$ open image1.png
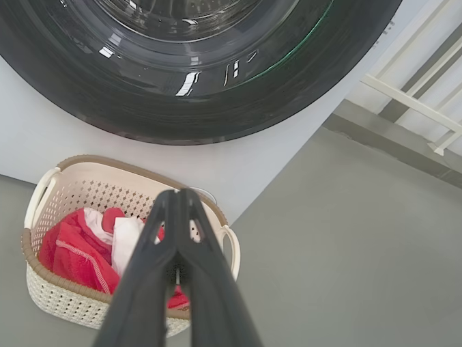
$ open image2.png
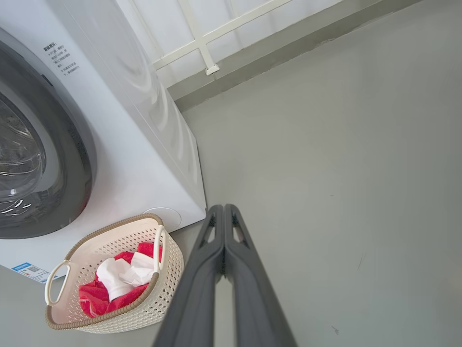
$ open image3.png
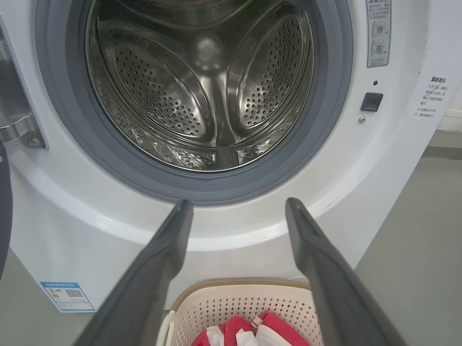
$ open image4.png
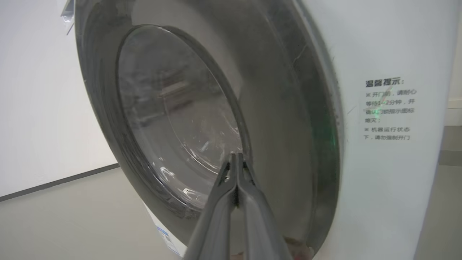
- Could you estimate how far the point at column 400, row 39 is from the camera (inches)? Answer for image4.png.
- 4.6 in
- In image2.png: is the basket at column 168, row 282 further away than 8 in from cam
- yes
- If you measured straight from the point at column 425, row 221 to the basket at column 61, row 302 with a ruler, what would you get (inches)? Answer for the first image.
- 57.3 in
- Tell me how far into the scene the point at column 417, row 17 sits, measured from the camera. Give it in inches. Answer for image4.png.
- 4.3 in
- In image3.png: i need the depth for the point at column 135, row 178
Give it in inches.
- 14.1 in
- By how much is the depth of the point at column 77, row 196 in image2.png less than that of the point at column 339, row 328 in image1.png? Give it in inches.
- 12.3 in
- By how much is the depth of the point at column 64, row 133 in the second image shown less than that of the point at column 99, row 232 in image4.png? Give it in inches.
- 20.2 in
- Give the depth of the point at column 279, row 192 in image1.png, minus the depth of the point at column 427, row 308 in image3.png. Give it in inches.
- 19.9 in
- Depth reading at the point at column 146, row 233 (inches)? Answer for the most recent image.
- 32.2 in
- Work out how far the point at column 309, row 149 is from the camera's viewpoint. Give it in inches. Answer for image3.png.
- 12.8 in
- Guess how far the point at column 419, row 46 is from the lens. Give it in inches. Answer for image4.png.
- 4.5 in
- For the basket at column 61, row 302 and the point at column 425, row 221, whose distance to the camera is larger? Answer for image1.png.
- the point at column 425, row 221
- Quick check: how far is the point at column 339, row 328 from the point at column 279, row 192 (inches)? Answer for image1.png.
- 16.2 in
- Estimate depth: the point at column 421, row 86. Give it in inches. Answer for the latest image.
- 4.7 in
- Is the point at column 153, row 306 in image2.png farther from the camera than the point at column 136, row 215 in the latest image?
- no
